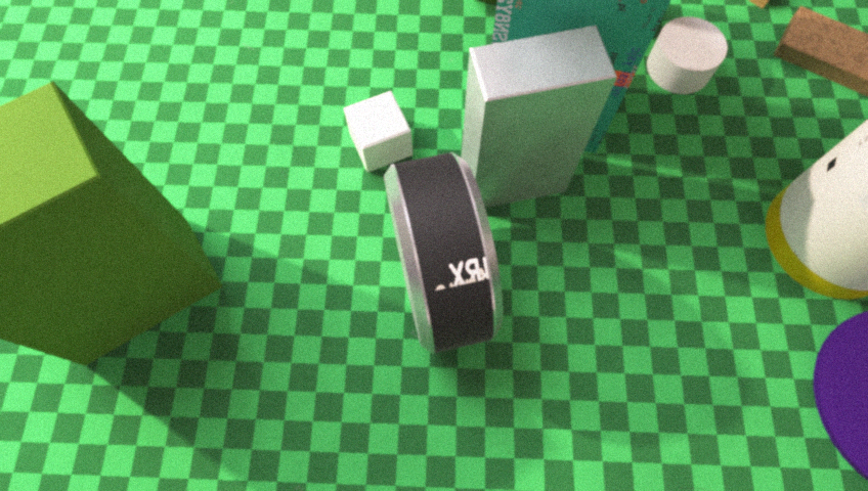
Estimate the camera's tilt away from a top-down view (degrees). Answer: ~21 degrees
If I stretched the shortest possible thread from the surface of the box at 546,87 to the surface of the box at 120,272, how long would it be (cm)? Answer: ~13.5 centimetres
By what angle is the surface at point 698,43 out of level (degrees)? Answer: ~0 degrees
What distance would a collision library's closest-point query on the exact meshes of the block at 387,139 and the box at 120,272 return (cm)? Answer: ~9.5 centimetres
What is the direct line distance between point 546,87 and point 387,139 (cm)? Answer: ~10.3 centimetres
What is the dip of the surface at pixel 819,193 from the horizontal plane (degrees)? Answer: ~90 degrees
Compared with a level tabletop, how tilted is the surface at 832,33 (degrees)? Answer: ~0 degrees
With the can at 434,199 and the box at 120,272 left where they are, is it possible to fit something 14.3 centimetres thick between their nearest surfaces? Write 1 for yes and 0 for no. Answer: 0
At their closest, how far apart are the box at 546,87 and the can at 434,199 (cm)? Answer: ~0.8 centimetres
